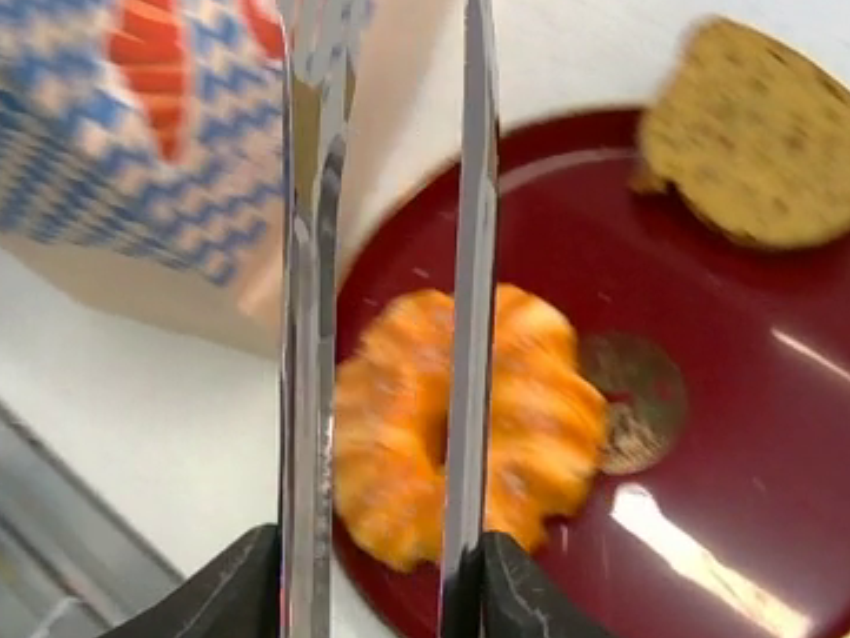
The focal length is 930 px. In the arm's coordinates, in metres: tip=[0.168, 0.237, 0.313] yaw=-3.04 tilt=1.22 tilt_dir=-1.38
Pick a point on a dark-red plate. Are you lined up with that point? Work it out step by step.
Dark-red plate: pixel (728, 556)
Where the gripper would land if lowered vertically: (378, 553)
Gap right in the image ≈ 0.079 m
Gap up in the image ≈ 0.056 m
Image right, in the arm's axes = (cos(yaw), sin(yaw)) = (cos(-3.04), sin(-3.04)) = (-0.995, -0.101)
Image up, in the arm's axes = (-sin(yaw), cos(yaw)) = (0.101, -0.995)
Move = gap right × image right + gap up × image up = 0.079 × (-0.995, -0.101) + 0.056 × (0.101, -0.995) = (-0.073, -0.064) m
Goal = tip + move = (0.168, 0.237) + (-0.073, -0.064) = (0.095, 0.173) m
Length of the move = √((-0.073)² + (-0.064)²) = 0.097 m
Lined up (within 0.02 m)? 0.097 ≥ 0.02, so no
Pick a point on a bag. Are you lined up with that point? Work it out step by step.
Bag: pixel (52, 43)
Where the gripper would land if lowered vertically: (378, 553)
Gap right in the image ≈ -0.121 m
Gap up in the image ≈ 0.171 m
Image right, in the arm's axes = (cos(yaw), sin(yaw)) = (cos(-3.04), sin(-3.04)) = (-0.995, -0.101)
Image up, in the arm's axes = (-sin(yaw), cos(yaw)) = (0.101, -0.995)
Move = gap right × image right + gap up × image up = -0.121 × (-0.995, -0.101) + 0.171 × (0.101, -0.995) = (0.138, -0.158) m
Goal = tip + move = (0.168, 0.237) + (0.138, -0.158) = (0.306, 0.079) m
Length of the move = √(0.138² + (-0.158)²) = 0.210 m
Lined up (within 0.02 m)? 0.210 ≥ 0.02, so no
